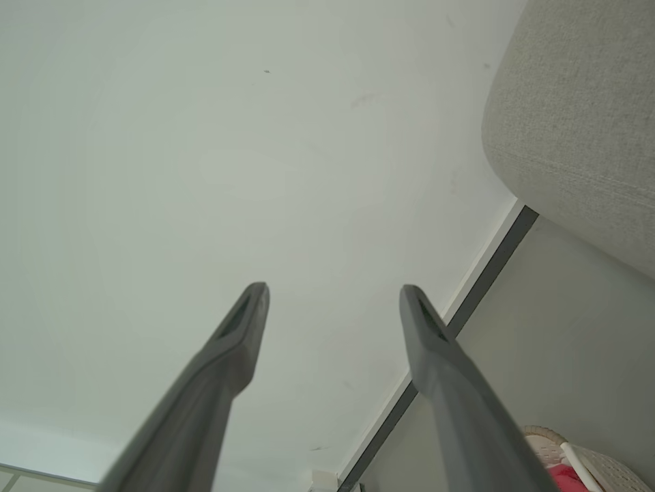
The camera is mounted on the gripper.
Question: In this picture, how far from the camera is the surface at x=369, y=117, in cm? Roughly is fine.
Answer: The camera sees the surface at x=369, y=117 at a depth of 60 centimeters.

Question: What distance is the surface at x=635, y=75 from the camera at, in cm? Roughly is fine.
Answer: Along the camera's viewing axis, the surface at x=635, y=75 is 19 centimeters out.

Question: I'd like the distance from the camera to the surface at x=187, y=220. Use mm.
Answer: In this image, the depth of the surface at x=187, y=220 is roughly 660 millimeters.

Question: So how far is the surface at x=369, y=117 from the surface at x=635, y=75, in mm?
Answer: The straight-line distance between the surface at x=369, y=117 and the surface at x=635, y=75 is 439 millimeters.

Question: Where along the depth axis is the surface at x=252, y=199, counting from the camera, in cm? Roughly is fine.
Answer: In this image, the depth of the surface at x=252, y=199 is roughly 65 centimeters.

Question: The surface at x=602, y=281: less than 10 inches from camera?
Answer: no

